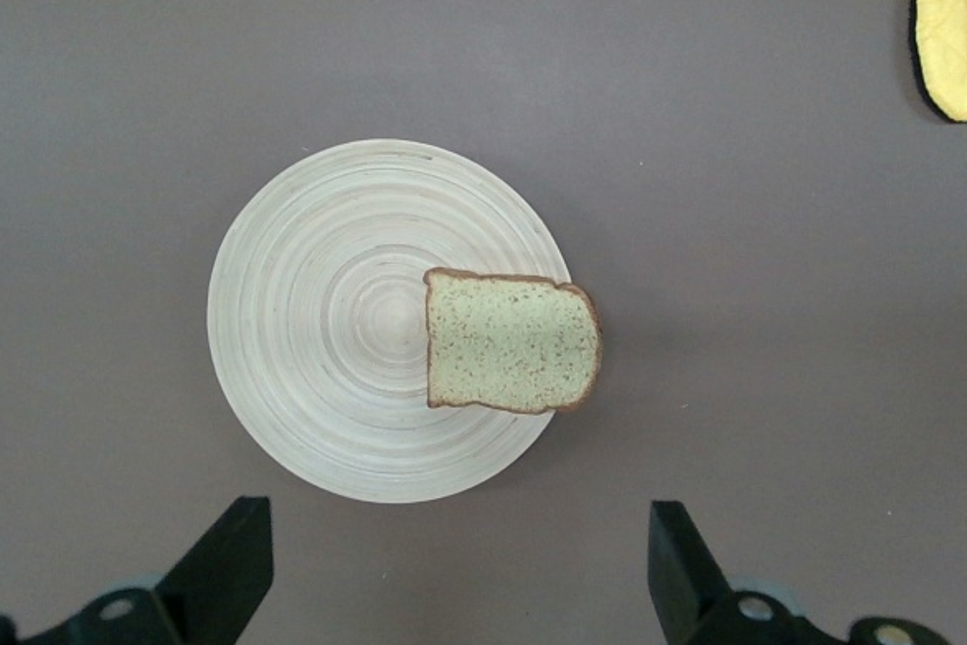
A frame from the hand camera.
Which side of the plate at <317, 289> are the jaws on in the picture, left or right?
Right.
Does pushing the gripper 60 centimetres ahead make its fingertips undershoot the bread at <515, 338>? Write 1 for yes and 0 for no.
0
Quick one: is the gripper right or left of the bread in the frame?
Left.
